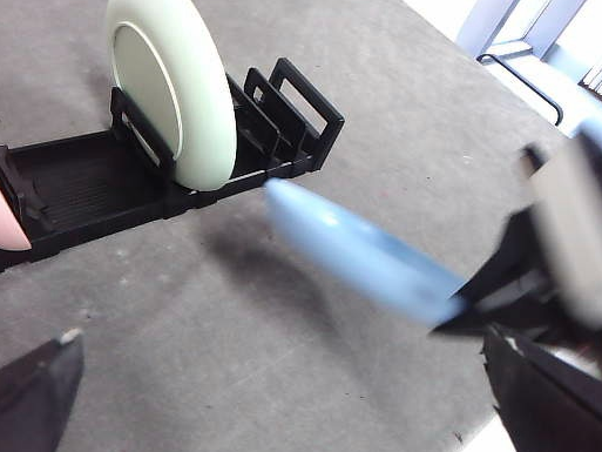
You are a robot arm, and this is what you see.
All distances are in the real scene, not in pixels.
<question>Compute the norm of the vector from the spot at pixel column 555, row 384 to the spot at pixel column 528, row 269.</question>
<answer>~24.9 centimeters</answer>
<question>farther from camera: the spot at pixel column 289, row 19 or the spot at pixel column 555, row 384?</question>
<answer>The spot at pixel column 289, row 19</answer>
<question>From where this photo was taken, how far away is the spot at pixel column 166, row 72?</question>
<answer>~40.6 centimeters</answer>
<question>Quick one: the spot at pixel column 346, row 180 or the spot at pixel column 528, row 269, which is farther out from the camera?</question>
<answer>The spot at pixel column 346, row 180</answer>
<question>Using depth, how far is the spot at pixel column 446, row 410 from the spot at pixel column 572, row 318?</question>
<answer>~21.1 centimeters</answer>
<question>what is the distance from camera to the spot at pixel column 446, row 410 minus the distance to the spot at pixel column 572, row 318</question>
<answer>~17.7 centimeters</answer>
